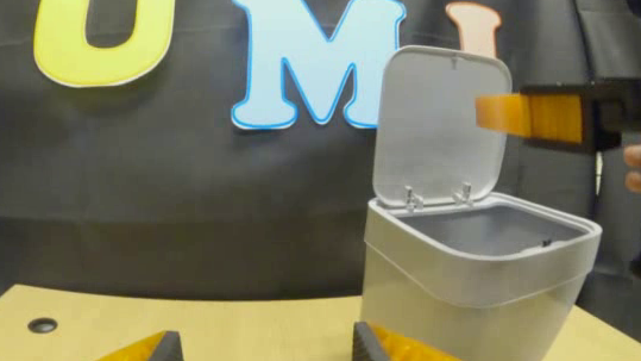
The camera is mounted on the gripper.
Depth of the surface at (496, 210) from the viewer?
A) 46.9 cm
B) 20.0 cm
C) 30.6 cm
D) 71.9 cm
A)
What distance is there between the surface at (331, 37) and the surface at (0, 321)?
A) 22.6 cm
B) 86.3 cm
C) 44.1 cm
B)
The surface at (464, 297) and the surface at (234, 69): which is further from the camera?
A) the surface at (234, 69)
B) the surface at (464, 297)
A)
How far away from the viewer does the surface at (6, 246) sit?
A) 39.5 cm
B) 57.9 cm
B)
